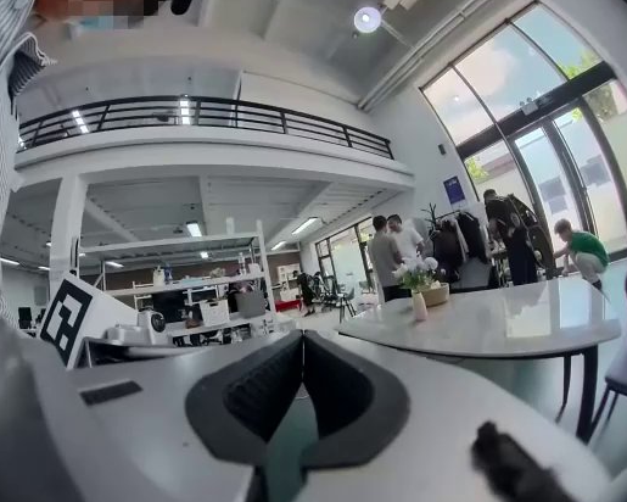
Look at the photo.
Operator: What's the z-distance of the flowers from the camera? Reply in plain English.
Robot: Its depth is about 78 cm.
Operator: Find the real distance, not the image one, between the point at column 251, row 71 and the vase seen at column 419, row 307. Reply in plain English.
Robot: About 466 cm apart.
